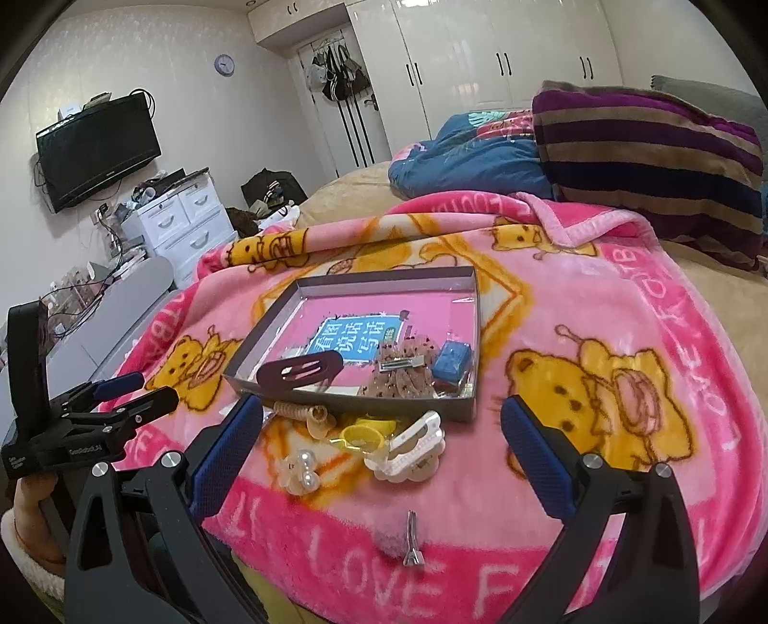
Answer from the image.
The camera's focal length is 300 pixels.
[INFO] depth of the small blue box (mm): 291
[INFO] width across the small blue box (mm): 32
